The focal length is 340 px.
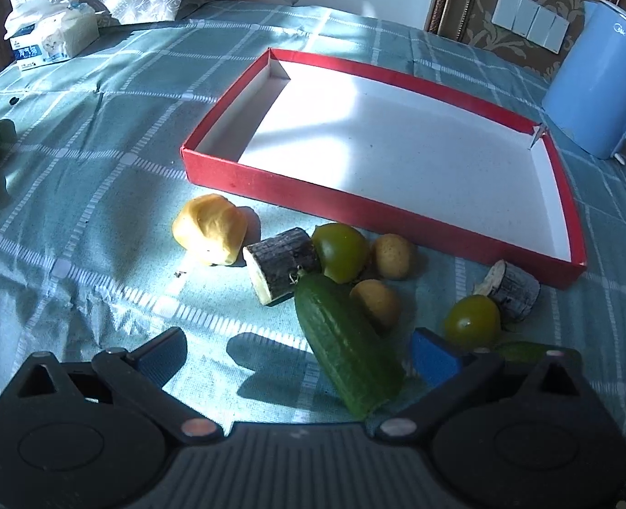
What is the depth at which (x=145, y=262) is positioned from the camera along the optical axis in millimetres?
198

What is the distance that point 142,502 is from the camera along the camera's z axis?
0.123ft

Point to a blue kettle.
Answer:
(602,81)

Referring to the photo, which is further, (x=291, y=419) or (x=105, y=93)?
(x=105, y=93)

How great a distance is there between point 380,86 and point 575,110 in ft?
1.05

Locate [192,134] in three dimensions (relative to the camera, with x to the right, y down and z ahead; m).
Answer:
(-0.085, -0.084, 0.219)

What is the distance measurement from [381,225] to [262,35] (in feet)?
1.17

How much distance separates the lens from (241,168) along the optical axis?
0.21 metres

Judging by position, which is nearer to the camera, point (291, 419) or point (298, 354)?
point (291, 419)

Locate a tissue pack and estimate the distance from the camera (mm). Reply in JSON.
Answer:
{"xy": [52, 35], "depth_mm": 309}

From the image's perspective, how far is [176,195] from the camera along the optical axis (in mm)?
232

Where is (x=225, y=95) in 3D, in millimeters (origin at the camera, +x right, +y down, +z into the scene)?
(-71, -130, 252)

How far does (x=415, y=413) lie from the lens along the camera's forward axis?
66 millimetres

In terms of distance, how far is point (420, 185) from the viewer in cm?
26.2

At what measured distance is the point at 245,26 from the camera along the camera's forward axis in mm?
413

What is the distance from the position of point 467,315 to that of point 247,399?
0.424 feet

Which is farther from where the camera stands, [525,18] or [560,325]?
[525,18]

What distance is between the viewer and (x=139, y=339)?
171mm

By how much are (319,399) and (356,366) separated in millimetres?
34

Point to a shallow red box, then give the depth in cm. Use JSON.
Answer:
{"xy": [228, 181], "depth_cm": 22.3}
